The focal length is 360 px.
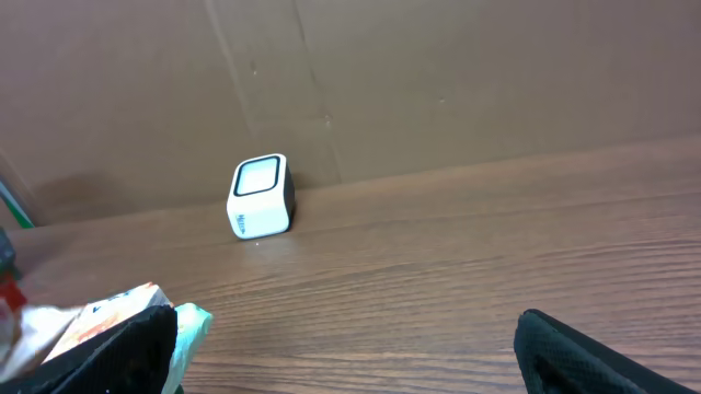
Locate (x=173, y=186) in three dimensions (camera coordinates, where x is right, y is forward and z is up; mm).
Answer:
(-364, 742, 19)

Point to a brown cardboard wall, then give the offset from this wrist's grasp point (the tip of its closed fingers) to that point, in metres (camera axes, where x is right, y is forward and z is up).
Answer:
[439,76], offset (0.142, 0.449, 0.218)

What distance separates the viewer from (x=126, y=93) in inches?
26.03

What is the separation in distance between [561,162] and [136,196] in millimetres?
824

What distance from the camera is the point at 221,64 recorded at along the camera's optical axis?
0.60 metres

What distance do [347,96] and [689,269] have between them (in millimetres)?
466

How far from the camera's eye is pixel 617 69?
496mm

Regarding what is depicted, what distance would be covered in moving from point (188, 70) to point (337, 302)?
489 millimetres

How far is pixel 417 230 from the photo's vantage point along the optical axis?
458 millimetres

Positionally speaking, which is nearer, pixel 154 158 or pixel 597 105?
pixel 597 105

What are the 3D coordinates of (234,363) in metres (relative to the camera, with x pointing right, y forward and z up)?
(-0.105, 0.331, -0.158)

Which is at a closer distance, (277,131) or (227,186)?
(277,131)

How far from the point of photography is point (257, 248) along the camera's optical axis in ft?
1.69

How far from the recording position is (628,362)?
65mm

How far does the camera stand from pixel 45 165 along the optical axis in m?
0.79

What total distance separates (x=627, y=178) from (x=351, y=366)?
419 millimetres

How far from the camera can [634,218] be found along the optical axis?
37.9 cm

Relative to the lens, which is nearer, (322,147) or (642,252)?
(642,252)
